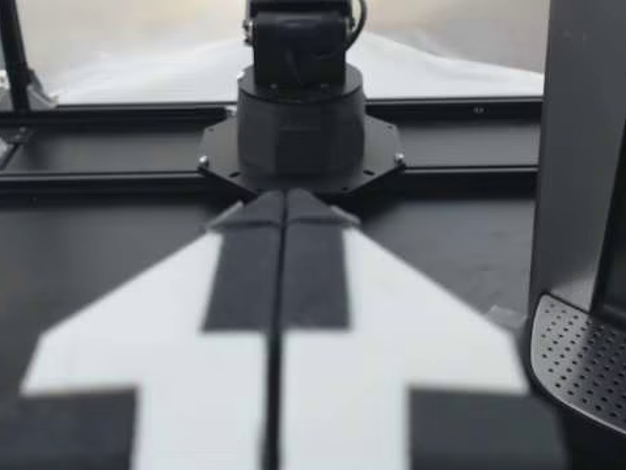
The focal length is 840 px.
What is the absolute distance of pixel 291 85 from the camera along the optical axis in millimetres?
717

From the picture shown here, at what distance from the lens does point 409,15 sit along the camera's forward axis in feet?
3.35

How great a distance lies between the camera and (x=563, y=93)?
0.52 m

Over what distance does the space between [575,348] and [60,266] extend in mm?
409

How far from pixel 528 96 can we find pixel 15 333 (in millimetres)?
582

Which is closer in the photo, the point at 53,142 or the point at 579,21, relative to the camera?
the point at 579,21

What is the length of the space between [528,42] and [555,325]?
0.51 meters

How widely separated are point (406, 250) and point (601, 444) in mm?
249

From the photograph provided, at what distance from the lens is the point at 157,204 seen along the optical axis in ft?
2.56

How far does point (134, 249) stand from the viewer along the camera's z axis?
71.3 centimetres

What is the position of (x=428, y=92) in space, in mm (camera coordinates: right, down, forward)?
(134, -166, 972)

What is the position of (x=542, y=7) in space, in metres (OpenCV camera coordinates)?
(0.261, -0.259, 0.956)

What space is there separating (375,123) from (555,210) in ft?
1.00

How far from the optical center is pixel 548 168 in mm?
550

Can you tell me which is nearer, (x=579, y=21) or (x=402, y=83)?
(x=579, y=21)

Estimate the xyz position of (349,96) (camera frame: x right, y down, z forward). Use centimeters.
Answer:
(3.1, -11.9, 71.7)

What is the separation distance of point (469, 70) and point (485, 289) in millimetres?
420

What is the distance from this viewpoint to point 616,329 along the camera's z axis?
1.867ft

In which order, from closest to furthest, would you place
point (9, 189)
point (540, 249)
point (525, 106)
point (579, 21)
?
1. point (579, 21)
2. point (540, 249)
3. point (9, 189)
4. point (525, 106)

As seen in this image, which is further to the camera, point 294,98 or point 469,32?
point 469,32

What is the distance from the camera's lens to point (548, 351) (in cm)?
55.3

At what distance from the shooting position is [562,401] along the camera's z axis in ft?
1.68

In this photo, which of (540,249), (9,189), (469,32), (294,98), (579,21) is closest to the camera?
(579,21)
